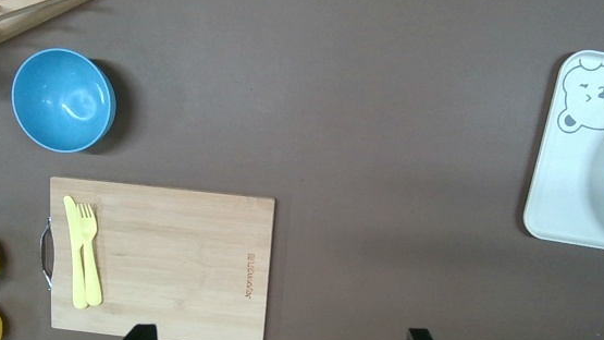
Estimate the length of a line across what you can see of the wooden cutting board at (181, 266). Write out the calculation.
Real span ~ 32.5 cm
Edge pixels: (55, 254), (268, 275)
Span in pixels = sqrt((268 - 55)**2 + (275 - 254)**2) = 214 px
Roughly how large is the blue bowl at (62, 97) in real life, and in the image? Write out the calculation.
Real span ~ 13.0 cm
Edge pixels: (28, 134), (95, 67)
Span in pixels = sqrt((95 - 28)**2 + (134 - 67)**2) = 95 px
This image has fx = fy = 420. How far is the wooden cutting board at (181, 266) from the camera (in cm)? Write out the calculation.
Depth = focal length * real span / span in pixels = 420 * 32.5 / 214 = 63.8 cm
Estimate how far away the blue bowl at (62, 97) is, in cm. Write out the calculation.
Depth = focal length * real span / span in pixels = 420 * 13.0 / 95 = 57.5 cm
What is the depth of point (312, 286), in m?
0.638
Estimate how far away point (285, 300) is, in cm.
64.3
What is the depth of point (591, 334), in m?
0.636
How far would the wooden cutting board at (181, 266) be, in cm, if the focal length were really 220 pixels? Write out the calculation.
Depth = focal length * real span / span in pixels = 220 * 32.5 / 214 = 33.4 cm
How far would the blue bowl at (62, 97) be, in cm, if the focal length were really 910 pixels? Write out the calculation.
Depth = focal length * real span / span in pixels = 910 * 13.0 / 95 = 124.5 cm
